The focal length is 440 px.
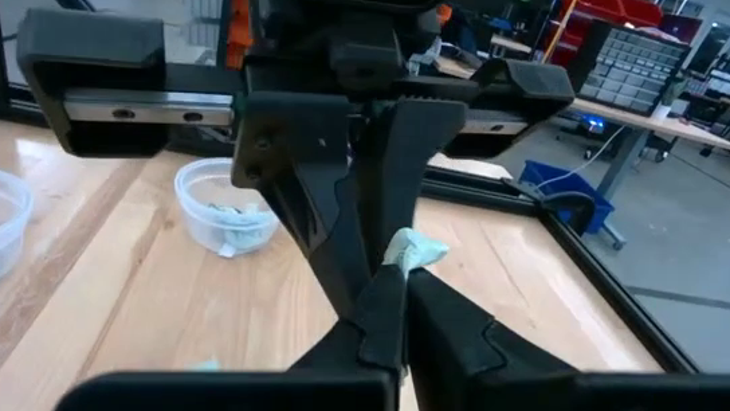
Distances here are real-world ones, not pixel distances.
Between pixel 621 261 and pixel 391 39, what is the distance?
271.9 cm

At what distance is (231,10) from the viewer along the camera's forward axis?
2.19m

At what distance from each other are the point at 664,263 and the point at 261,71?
3.02 m

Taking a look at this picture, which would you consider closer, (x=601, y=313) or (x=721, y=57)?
(x=601, y=313)

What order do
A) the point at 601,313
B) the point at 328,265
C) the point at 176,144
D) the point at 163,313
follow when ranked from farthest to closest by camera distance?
the point at 176,144
the point at 601,313
the point at 163,313
the point at 328,265

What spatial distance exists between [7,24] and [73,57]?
0.49 m

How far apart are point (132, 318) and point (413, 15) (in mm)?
281

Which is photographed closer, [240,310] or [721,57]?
[240,310]

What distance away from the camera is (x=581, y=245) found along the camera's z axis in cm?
56.8

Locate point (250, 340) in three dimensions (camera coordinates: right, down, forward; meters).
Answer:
(-0.085, 0.100, 0.317)

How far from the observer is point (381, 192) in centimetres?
14.8

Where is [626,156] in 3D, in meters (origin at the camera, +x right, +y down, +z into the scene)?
(1.693, -0.318, 2.824)

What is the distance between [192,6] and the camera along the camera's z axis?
2.30 m

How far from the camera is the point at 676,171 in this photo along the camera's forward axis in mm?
4359

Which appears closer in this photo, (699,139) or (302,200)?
(302,200)

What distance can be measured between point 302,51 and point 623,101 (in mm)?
2637

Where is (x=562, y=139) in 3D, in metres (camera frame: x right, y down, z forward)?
(1.873, -0.630, 4.125)

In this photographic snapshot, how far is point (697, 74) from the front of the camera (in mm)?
4227

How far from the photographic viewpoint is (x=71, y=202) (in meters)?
0.40

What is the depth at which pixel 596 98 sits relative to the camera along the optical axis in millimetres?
2330

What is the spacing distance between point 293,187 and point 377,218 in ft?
0.10

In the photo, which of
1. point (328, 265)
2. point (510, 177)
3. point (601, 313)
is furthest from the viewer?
point (510, 177)

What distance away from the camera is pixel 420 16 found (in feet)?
0.52
